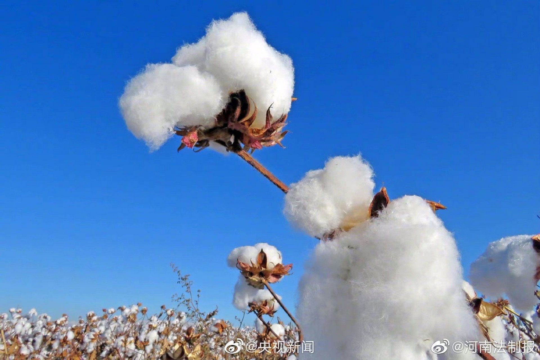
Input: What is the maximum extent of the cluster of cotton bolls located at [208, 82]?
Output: 3.5 inches.
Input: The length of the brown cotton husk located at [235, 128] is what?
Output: 2.4 inches.
